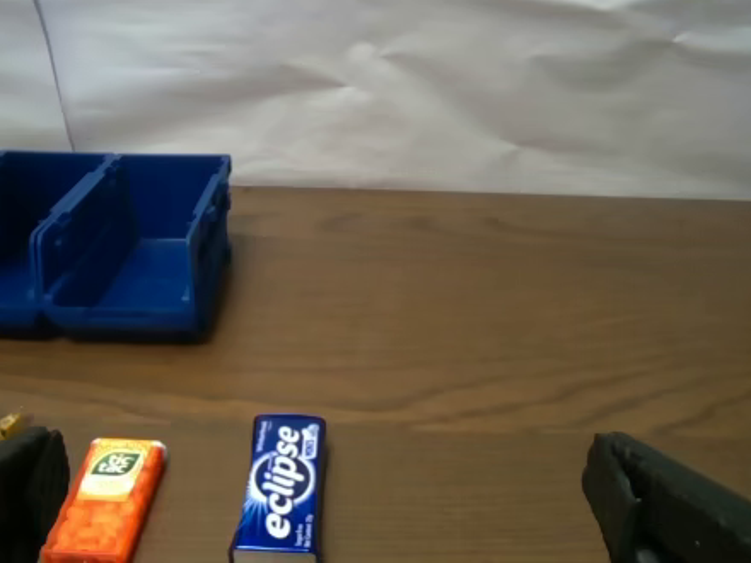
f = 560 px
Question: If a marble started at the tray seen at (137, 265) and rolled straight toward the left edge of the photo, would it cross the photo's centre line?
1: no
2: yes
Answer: 1: no

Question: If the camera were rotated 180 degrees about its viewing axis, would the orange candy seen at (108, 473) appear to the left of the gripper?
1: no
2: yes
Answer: 1: no

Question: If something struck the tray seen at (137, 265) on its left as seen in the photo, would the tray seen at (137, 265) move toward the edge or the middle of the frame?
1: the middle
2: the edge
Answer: 1: the middle

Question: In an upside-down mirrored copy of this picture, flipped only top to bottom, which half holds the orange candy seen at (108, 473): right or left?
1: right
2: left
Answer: 2: left

